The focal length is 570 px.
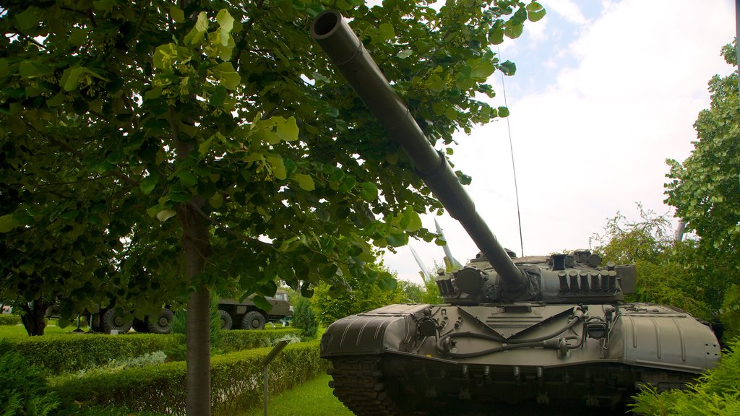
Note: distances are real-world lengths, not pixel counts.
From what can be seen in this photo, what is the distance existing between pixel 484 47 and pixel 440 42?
0.38 meters

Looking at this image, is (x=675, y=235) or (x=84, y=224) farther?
(x=675, y=235)

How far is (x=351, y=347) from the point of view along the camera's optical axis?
675 centimetres

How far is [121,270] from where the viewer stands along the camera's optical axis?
475cm

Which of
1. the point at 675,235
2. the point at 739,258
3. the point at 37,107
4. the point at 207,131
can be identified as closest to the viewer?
the point at 37,107

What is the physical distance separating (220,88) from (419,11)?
248 cm

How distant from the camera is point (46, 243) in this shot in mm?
4145

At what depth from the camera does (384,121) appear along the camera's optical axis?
12.7 ft

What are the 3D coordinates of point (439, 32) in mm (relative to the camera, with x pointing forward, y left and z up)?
(4480, -545, 1383)

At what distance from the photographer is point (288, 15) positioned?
11.0 feet

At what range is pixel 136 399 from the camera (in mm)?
6484

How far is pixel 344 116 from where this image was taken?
14.9ft

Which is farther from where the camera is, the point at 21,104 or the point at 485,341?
the point at 485,341

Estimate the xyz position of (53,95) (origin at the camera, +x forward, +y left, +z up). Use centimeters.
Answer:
(287, 160, 57)

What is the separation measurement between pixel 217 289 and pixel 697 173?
1212 centimetres

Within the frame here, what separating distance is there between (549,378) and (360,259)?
408cm

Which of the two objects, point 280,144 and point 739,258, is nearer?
point 280,144

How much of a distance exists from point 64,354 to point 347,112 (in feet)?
31.0

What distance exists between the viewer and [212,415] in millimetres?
7773

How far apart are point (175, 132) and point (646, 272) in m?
15.3

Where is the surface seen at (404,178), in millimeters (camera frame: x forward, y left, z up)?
(4891, -296, 258)

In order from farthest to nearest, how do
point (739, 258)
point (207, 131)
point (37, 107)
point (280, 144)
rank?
point (739, 258) > point (280, 144) > point (207, 131) > point (37, 107)

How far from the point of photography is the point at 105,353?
39.7ft
